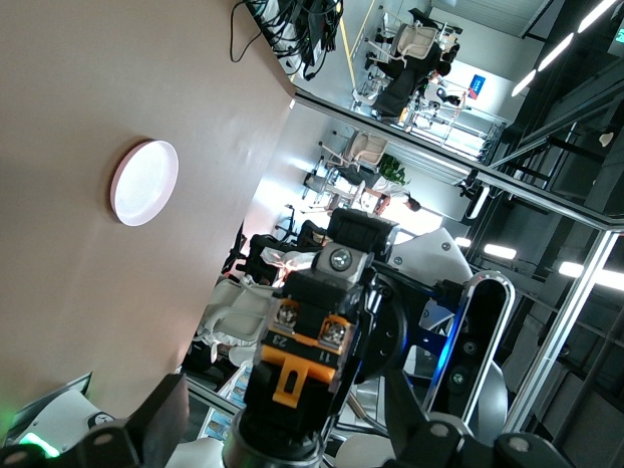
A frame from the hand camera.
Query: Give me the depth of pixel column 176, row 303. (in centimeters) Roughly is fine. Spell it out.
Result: One hundred twenty-four centimetres.
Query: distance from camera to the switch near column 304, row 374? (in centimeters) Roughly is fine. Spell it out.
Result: Twelve centimetres.
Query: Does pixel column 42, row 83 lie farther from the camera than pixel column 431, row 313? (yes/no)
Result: Yes.
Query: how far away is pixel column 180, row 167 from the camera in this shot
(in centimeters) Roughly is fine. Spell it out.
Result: Ninety-one centimetres.
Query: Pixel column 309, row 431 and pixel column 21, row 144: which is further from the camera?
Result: Pixel column 21, row 144.
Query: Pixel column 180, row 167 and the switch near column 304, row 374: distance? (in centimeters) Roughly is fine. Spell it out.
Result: Eighty-eight centimetres.
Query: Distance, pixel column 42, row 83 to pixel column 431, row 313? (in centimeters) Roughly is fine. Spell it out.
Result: Fifty-six centimetres.
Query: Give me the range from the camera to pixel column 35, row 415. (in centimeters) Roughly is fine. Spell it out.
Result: Eighty centimetres.
